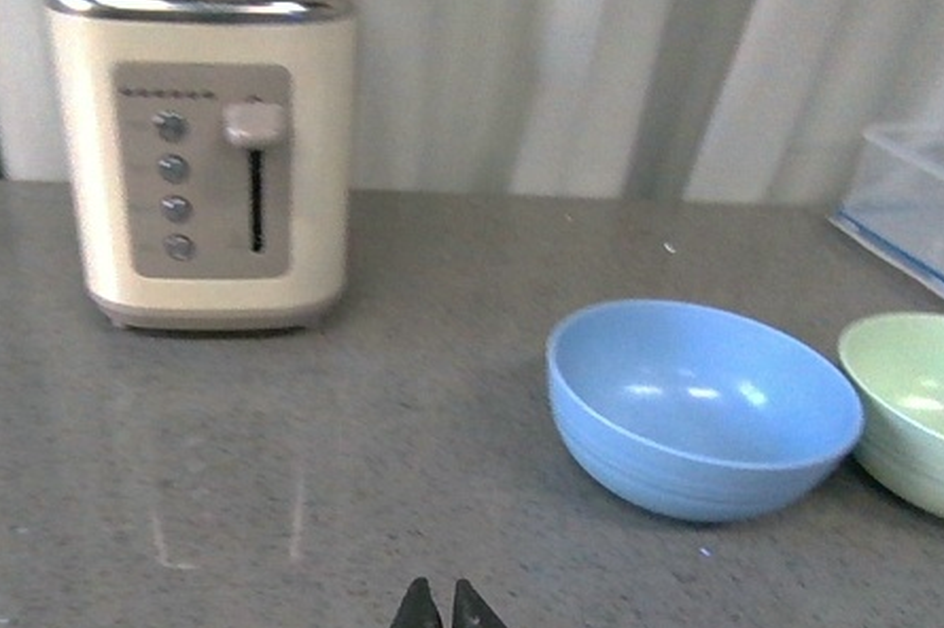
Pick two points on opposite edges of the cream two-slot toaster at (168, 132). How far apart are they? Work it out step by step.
Physical size ~ 14.0 cm
Endpoints: (66, 132), (348, 132)
Size in pixels = 348 - 66 = 282 px
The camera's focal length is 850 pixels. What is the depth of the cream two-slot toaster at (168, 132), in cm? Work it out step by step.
Distance = focal length * physical size / size in pixels = 850 * 14.0 / 282 = 42.2 cm
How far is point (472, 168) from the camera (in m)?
0.71
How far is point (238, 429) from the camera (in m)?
0.42
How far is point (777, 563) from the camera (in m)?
0.36
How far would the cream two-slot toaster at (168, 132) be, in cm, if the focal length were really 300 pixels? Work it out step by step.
Distance = focal length * physical size / size in pixels = 300 * 14.0 / 282 = 14.9 cm
